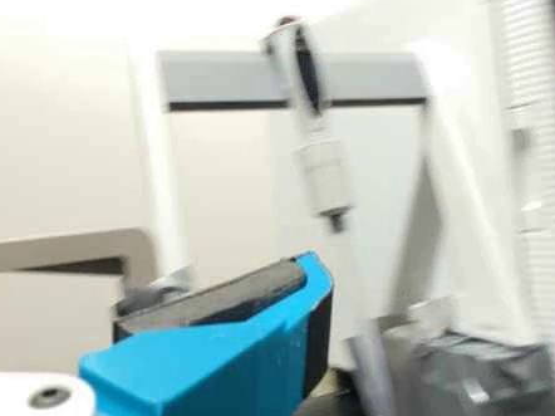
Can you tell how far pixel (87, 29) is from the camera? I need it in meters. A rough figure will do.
Pixel (87, 29) sits about 1.02 m away.

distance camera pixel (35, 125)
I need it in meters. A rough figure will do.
Around 0.99 m.

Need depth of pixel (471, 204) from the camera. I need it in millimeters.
The camera is 483 mm from pixel (471, 204).

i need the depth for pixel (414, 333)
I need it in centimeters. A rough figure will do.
Somewhere near 52 cm.

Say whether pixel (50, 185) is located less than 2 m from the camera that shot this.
yes

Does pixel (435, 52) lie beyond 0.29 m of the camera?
yes

